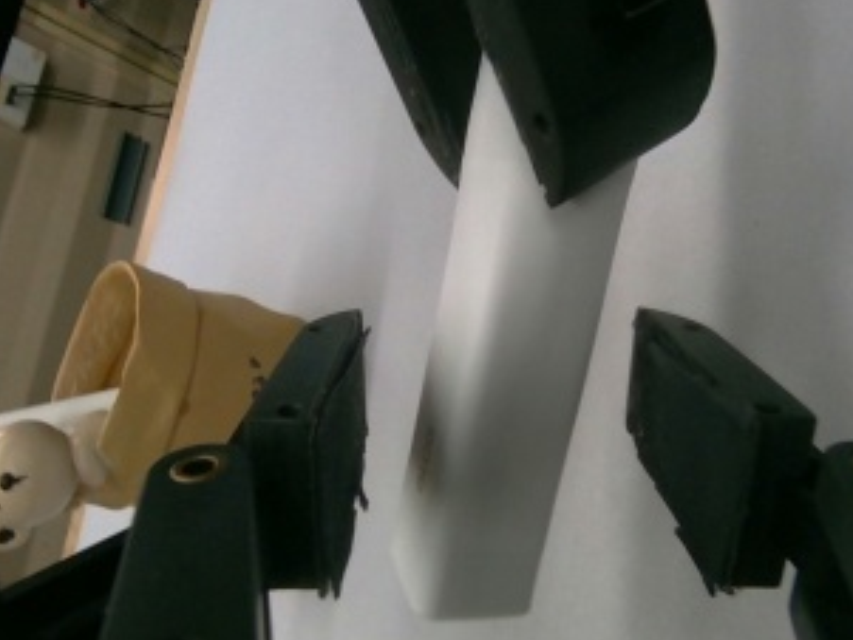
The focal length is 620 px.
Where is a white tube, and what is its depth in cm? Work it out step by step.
Pixel: (531, 250)
Endpoints: (433, 333), (589, 364)
Size in the image = √((589 − 433)² + (364 − 333)²) = 159 px
Real size ≈ 2.2 cm
Distance = focal length × real size / size in the image = 620 × 2.2 / 159 = 8.6 cm
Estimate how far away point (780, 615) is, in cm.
11.0
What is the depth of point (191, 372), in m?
0.18
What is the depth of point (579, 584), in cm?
14.4
